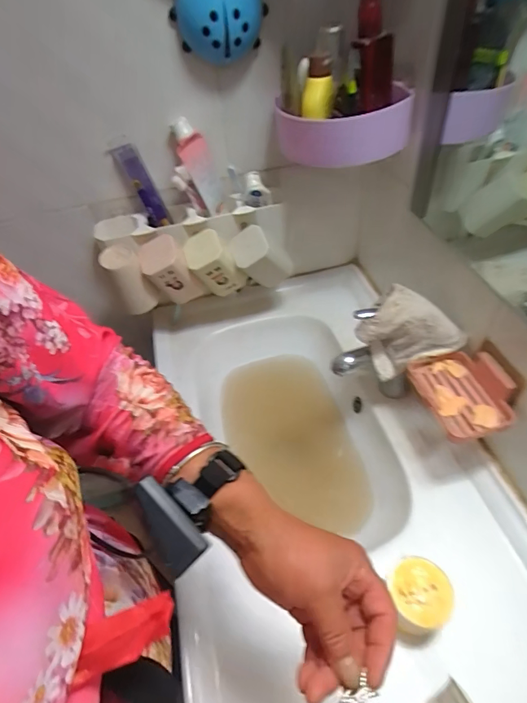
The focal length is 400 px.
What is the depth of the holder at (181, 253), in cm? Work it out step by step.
Edge pixels: (98, 262), (285, 229)
True span ≈ 33.9 cm
Apparent span = sqrt((285 - 98)^2 + (262 - 229)^2) = 190 px
Distance from the camera = focal length * true span / apparent span = 400 * 33.9 / 190 = 71.4 cm
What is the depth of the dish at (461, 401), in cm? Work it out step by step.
Edge pixels: (411, 384), (516, 385)
True span ≈ 14.0 cm
Apparent span = sqrt((516 - 411)^2 + (385 - 384)^2) = 105 px
Distance from the camera = focal length * true span / apparent span = 400 * 14.0 / 105 = 53.3 cm
